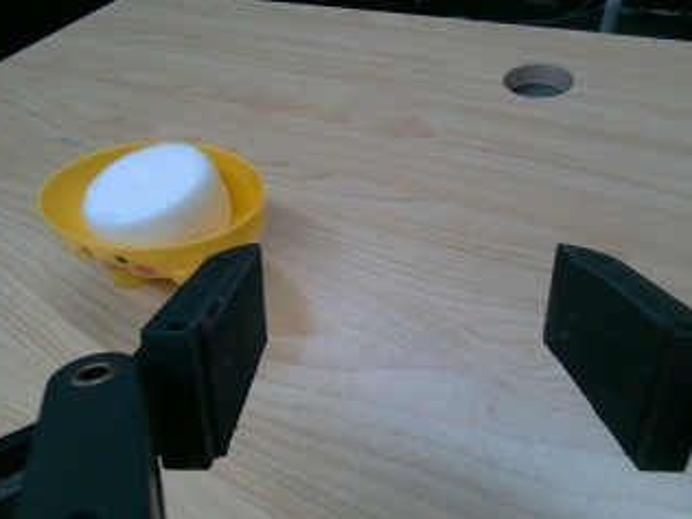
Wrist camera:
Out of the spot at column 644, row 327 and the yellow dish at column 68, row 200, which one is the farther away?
yellow dish at column 68, row 200
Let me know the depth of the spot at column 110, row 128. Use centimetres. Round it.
40
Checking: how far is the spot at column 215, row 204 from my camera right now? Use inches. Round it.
9
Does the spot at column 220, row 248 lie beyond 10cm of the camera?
yes
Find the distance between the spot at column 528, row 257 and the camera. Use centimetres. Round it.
24
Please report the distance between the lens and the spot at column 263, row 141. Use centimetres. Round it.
35
